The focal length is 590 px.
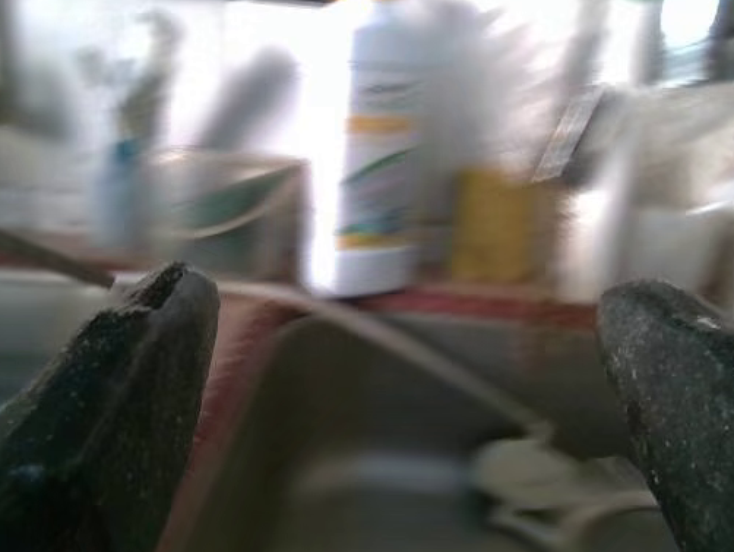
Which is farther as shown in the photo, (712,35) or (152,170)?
(152,170)

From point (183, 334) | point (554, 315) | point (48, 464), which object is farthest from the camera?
point (554, 315)

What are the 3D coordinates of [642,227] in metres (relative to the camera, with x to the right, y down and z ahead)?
(0.202, -0.036, 0.433)

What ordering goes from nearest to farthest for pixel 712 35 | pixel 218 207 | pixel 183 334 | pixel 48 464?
1. pixel 48 464
2. pixel 183 334
3. pixel 712 35
4. pixel 218 207

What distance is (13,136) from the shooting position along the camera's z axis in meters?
0.501

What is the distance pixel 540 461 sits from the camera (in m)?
0.445

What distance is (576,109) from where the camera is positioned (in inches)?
15.28

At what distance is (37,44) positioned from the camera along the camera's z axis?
18.62 inches

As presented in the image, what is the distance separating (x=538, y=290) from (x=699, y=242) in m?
0.121

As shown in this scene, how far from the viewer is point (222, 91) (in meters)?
0.477

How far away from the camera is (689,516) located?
0.078m

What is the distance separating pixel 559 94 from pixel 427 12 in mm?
130

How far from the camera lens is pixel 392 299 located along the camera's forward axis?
0.443m

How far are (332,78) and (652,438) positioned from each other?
1.092 feet

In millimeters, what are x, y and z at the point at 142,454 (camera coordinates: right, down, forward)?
(-27, 21, 69)

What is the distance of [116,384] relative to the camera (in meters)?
0.064

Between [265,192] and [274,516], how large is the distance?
220 millimetres

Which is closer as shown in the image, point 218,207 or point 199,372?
point 199,372

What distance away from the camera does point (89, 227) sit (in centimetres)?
45.9

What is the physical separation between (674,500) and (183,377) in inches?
2.75

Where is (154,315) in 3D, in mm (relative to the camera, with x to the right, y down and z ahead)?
(-28, 5, 76)

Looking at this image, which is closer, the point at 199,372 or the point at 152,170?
the point at 199,372
